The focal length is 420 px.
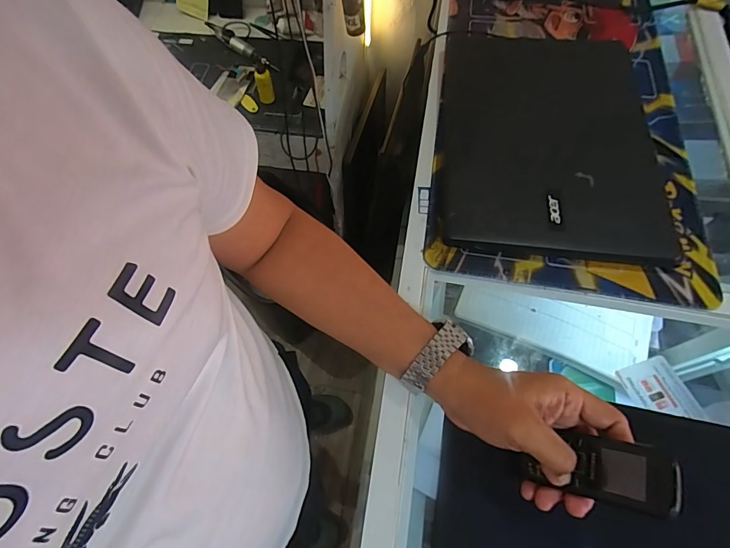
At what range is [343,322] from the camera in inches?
15.86

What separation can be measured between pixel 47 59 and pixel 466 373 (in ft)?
1.15

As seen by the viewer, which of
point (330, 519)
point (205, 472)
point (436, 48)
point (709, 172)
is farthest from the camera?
point (330, 519)

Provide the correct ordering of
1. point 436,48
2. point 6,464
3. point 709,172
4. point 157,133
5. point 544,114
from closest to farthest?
1. point 6,464
2. point 157,133
3. point 544,114
4. point 436,48
5. point 709,172

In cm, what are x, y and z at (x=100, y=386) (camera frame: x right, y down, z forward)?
(-12.8, 5.4, 19.2)

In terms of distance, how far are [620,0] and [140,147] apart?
2.539 ft

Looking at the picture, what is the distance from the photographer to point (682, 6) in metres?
0.67

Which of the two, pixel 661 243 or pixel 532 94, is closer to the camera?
pixel 661 243

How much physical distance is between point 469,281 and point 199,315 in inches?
12.46

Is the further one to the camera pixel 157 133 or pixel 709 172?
pixel 709 172

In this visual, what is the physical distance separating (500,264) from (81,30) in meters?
0.43

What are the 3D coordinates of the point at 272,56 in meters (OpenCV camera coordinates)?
(-0.241, -0.561, 1.030)

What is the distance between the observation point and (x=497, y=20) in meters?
0.65

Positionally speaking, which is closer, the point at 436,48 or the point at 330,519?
the point at 436,48

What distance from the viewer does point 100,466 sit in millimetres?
211

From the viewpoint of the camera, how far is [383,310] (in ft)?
1.30

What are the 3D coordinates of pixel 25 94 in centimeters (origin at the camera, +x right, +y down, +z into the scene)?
(-13.9, -7.3, 15.3)

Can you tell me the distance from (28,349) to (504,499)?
0.37 metres

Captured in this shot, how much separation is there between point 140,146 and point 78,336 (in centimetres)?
9.5

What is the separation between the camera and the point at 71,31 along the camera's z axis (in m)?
0.16

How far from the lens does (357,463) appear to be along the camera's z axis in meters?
1.34

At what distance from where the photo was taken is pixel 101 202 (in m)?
0.18

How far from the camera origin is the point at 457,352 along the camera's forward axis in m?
0.39
